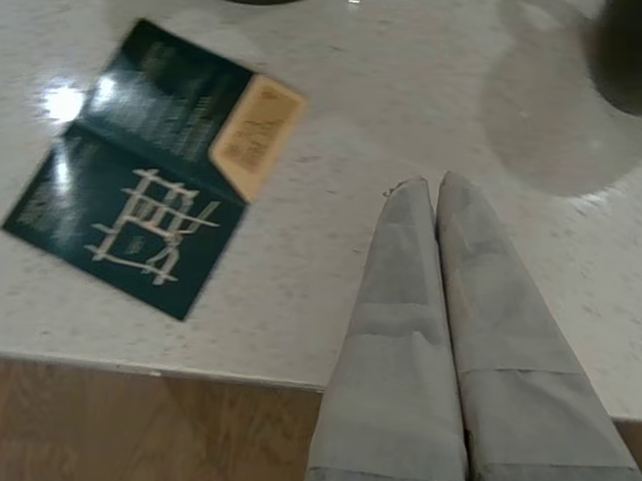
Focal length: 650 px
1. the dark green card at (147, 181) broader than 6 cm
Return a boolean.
True
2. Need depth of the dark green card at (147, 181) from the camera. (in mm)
323 mm.
